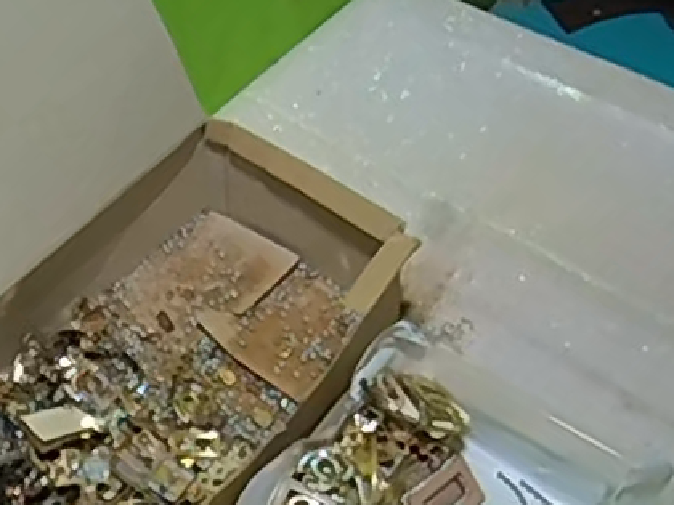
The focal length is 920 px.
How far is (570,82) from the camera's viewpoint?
0.86m

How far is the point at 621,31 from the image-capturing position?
1133 millimetres

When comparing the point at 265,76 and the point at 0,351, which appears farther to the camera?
the point at 265,76

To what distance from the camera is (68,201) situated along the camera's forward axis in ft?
2.08

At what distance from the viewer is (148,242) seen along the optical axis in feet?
2.47

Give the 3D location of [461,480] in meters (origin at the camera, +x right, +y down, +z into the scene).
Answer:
(0.080, 0.149, 0.619)

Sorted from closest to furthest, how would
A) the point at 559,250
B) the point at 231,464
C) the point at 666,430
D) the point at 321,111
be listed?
the point at 231,464 → the point at 666,430 → the point at 559,250 → the point at 321,111

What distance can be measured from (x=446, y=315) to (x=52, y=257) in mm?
302

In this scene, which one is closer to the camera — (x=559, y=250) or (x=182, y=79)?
(x=182, y=79)

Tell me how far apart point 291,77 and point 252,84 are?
38 millimetres

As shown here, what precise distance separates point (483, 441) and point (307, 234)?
0.20 m

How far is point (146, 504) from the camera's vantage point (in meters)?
0.56

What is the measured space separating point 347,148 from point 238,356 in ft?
0.82

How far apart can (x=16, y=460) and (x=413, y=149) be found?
43.6cm

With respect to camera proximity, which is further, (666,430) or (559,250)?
(559,250)

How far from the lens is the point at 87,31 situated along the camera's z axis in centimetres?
61.9

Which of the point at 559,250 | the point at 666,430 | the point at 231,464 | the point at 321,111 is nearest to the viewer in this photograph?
the point at 231,464

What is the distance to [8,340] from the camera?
2.093 ft

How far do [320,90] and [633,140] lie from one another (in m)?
0.28

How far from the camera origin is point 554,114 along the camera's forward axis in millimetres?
849

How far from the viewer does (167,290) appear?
2.361 ft

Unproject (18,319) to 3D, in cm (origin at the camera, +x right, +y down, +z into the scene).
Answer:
(-22.4, 4.8, 62.8)

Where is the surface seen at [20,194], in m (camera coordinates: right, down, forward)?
(-0.217, -0.039, 0.607)
